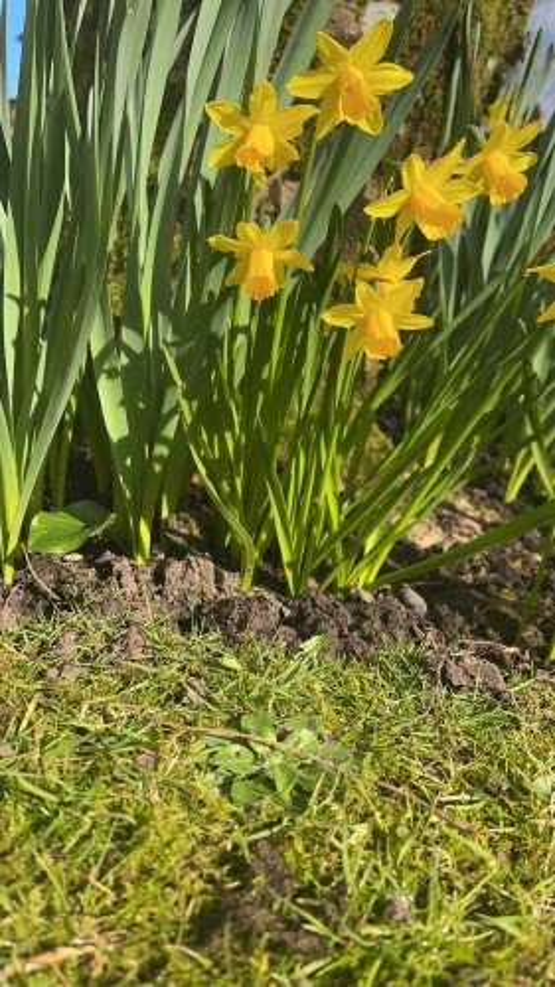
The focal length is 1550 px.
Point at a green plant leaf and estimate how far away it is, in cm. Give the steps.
Position in the image: (68, 528)
Edges: (28, 541), (109, 512)
Apparent span = √((109 - 28)² + (541 - 512)²) = 86 px
True span ≈ 5.3 cm
Distance = focal length × true span / apparent span = 1550 × 5.3 / 86 = 95.5 cm
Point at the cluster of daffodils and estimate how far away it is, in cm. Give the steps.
Position in the image: (411, 202)
Edges: (210, 103), (554, 316)
Apparent span = √((554 - 210)² + (316 - 103)²) = 405 px
True span ≈ 22.1 cm
Distance = focal length × true span / apparent span = 1550 × 22.1 / 405 = 84.6 cm
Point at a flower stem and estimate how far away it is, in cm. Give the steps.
Position in the image: (287, 275)
Edges: (271, 379), (315, 127)
Apparent span = √((315 - 271)² + (379 - 127)²) = 256 px
True span ≈ 14.6 cm
Distance = focal length × true span / apparent span = 1550 × 14.6 / 256 = 88.4 cm
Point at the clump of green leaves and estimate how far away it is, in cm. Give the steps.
Position in the image: (275, 760)
Edges: (208, 760), (350, 759)
Apparent span = √((350 - 208)² + (760 - 759)²) = 142 px
True span ≈ 7.4 cm
Distance = focal length × true span / apparent span = 1550 × 7.4 / 142 = 80.8 cm
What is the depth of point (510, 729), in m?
0.886
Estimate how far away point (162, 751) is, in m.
0.804
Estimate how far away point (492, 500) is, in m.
1.243
